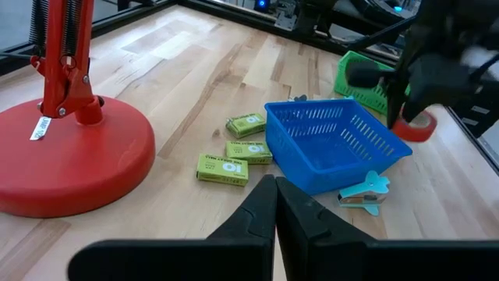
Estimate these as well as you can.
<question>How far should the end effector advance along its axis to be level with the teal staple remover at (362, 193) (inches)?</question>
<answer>The teal staple remover at (362, 193): 6.9 inches.</answer>
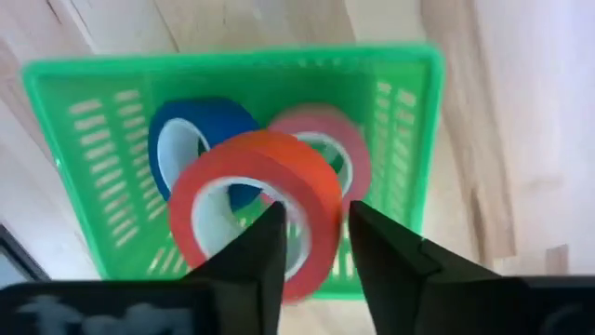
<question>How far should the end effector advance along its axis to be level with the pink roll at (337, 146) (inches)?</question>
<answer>The pink roll at (337, 146): 1.8 inches.</answer>
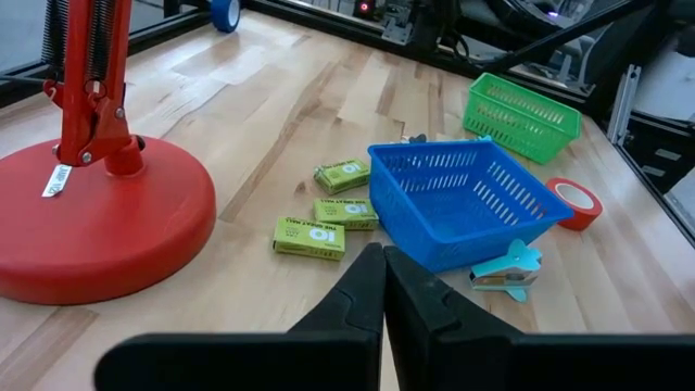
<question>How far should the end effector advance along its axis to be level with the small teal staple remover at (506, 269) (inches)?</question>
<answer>The small teal staple remover at (506, 269): 6.9 inches.</answer>
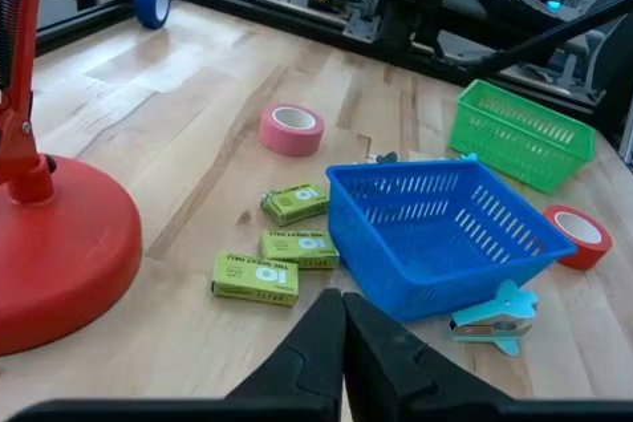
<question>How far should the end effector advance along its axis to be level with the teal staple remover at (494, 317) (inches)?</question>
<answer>The teal staple remover at (494, 317): 7.0 inches.</answer>
